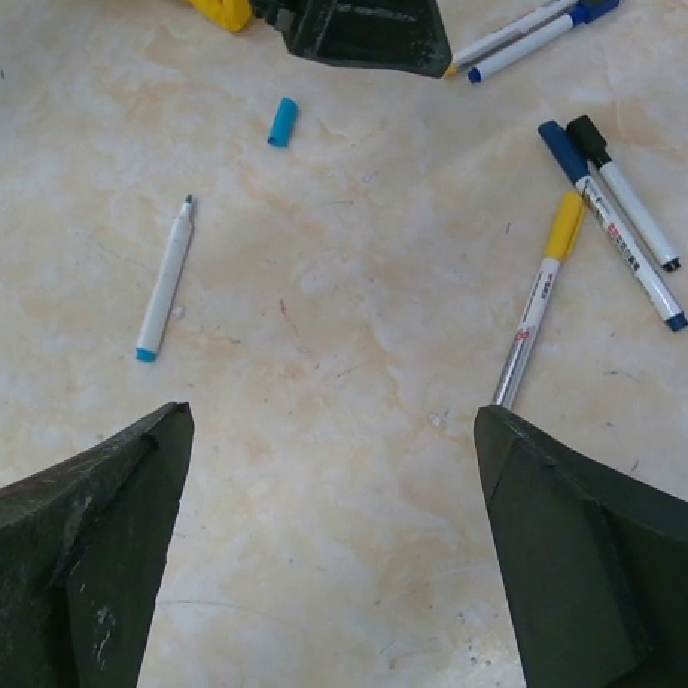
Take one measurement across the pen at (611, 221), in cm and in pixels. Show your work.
True size ≈ 14.1 cm
Edge pixels: (546, 122), (682, 328)
Apparent size = sqrt((682 - 546)^2 + (328 - 122)^2) = 247 px
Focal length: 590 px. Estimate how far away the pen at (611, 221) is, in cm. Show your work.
Depth = focal length * true size / apparent size = 590 * 14.1 / 247 = 33.7 cm
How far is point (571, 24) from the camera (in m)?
0.361
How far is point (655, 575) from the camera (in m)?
0.066
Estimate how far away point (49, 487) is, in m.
0.090
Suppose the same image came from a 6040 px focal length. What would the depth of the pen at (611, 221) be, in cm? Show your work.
Depth = focal length * true size / apparent size = 6040 * 14.1 / 247 = 344.8 cm
